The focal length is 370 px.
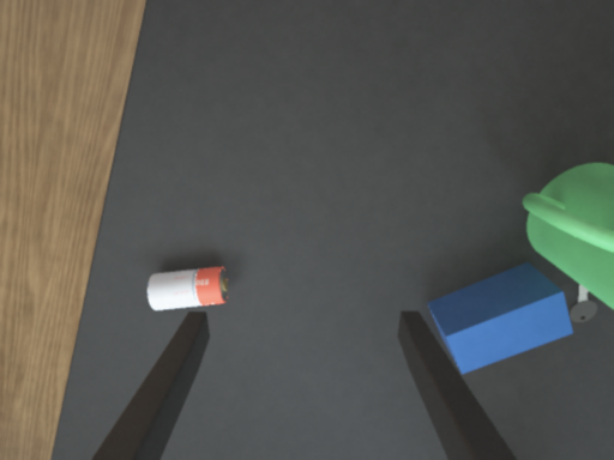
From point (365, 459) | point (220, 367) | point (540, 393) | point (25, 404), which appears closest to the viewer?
point (220, 367)

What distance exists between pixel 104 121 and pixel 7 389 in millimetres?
981

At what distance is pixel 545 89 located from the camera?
22.8 centimetres

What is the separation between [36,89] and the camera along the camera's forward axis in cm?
82.9

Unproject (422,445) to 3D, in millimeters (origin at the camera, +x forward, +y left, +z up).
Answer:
(361, -114, -212)

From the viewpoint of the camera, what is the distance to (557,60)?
0.222m

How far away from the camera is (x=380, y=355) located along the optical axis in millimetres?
312

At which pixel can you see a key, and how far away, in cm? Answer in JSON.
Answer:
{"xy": [582, 307], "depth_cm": 29.4}

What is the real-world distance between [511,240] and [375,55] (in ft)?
0.544

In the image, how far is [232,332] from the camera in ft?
0.976

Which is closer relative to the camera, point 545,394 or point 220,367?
point 220,367

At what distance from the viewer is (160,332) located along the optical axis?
295mm

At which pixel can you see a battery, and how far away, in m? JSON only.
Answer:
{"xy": [187, 288], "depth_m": 0.251}

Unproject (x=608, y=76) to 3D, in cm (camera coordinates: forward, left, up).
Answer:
(22.6, -18.7, 9.5)

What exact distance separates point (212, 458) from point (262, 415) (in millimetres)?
77

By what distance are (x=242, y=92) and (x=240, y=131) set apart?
23 mm

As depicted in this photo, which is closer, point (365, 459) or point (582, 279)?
point (582, 279)

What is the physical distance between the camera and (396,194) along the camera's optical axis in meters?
0.253

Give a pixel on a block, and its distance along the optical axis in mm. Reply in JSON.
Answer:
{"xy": [500, 316], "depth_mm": 249}

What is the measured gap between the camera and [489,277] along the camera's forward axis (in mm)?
283

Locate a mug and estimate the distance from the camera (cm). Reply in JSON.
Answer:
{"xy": [589, 203], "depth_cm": 21.8}
